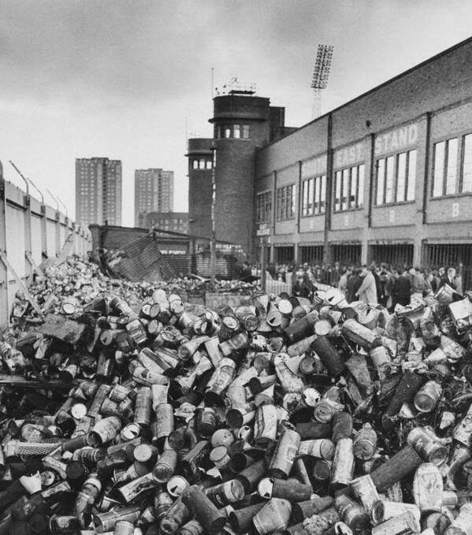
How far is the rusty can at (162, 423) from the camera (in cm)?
428.5
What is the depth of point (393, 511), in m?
3.254
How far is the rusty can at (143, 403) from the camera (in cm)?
452.7
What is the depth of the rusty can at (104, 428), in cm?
443.4
